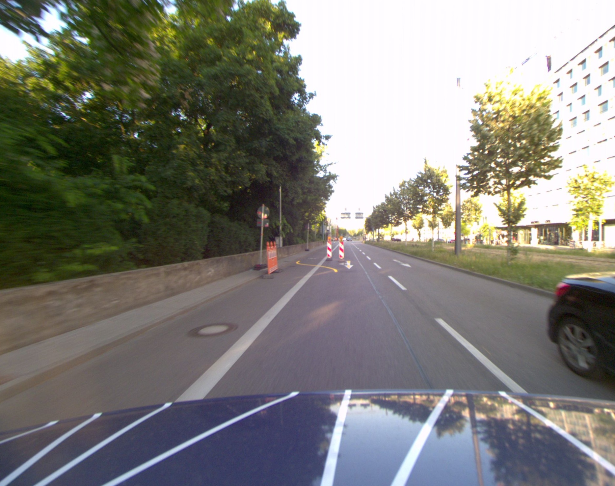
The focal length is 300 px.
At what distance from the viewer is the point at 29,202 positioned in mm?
6154

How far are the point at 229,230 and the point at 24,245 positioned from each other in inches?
380

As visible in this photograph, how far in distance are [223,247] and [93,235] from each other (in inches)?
296

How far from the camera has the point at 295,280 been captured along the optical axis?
11.9 m

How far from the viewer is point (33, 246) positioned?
18.8ft

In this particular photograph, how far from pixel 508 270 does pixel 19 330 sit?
1211cm

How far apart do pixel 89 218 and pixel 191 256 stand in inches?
192

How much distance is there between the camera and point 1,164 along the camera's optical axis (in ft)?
19.1

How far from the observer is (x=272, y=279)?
1172cm

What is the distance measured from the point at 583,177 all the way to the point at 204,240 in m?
24.6

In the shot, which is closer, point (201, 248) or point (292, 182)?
point (201, 248)

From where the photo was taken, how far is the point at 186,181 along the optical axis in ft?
36.9

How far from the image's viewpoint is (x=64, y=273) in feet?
20.5

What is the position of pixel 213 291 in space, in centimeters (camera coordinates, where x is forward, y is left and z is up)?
(936, 269, -144)

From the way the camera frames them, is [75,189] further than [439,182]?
No

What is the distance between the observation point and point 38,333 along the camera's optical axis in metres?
4.83

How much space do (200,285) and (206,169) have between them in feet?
17.1

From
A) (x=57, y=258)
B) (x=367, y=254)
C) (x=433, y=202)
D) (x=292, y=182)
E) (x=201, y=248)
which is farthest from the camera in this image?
(x=367, y=254)

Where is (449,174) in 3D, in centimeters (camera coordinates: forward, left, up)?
(2032, -1033, 493)

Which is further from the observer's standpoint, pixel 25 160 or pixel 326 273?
pixel 326 273

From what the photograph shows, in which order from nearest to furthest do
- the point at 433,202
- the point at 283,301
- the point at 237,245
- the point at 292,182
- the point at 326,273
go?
the point at 283,301
the point at 326,273
the point at 237,245
the point at 292,182
the point at 433,202

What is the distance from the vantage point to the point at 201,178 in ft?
38.8

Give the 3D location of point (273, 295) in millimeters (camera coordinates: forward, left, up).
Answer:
(8925, 912, -1514)
